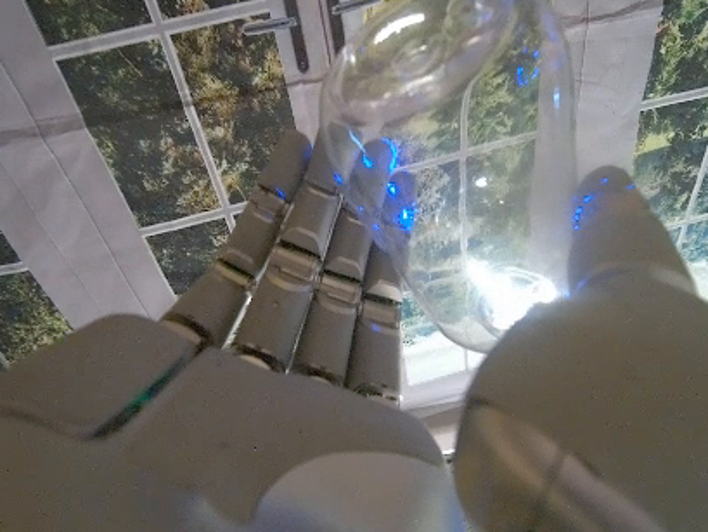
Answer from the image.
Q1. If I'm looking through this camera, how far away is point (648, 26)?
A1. 51.9 centimetres.

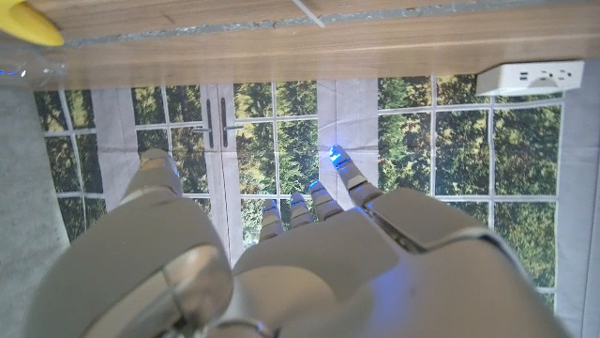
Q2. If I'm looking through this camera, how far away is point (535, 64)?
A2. 40.2 centimetres.

